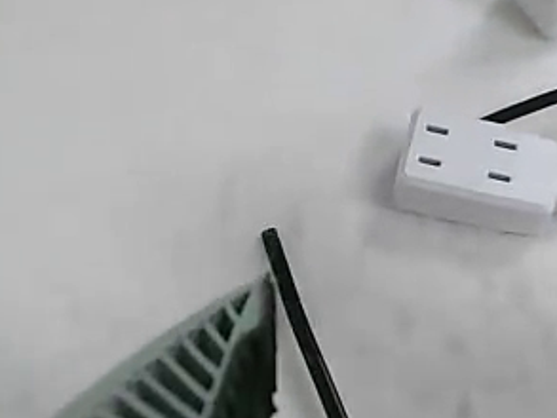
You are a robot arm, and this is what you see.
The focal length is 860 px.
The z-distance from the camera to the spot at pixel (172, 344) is 11.5 centimetres.
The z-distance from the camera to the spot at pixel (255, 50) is 28.2 centimetres.
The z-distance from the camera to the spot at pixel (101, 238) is 26.1 centimetres.
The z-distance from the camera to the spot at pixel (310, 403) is 23.7 centimetres.
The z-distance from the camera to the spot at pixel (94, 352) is 24.8 centimetres.
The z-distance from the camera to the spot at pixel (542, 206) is 23.9 centimetres.
